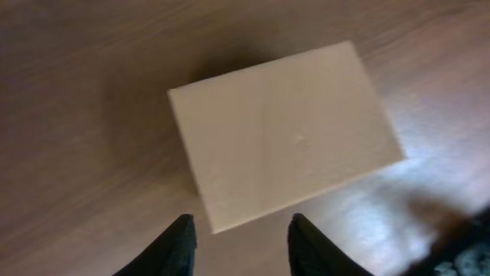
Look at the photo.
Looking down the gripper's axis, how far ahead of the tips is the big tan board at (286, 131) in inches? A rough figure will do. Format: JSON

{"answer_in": 6}

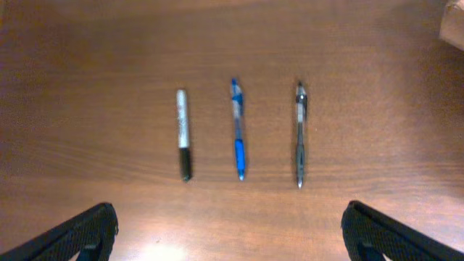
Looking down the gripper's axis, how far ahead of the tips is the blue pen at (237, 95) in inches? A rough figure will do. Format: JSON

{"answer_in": 10}

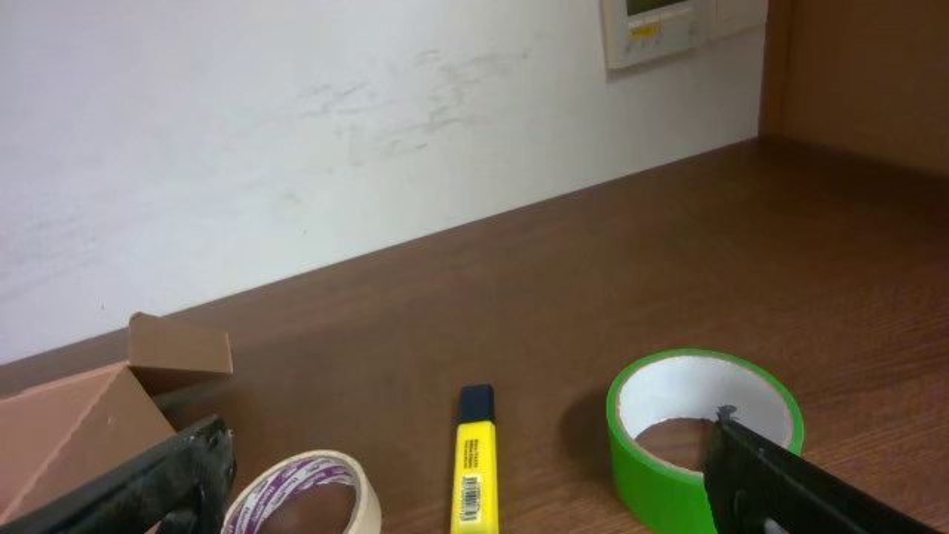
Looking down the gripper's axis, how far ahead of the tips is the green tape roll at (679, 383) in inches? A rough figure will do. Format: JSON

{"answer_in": 6}

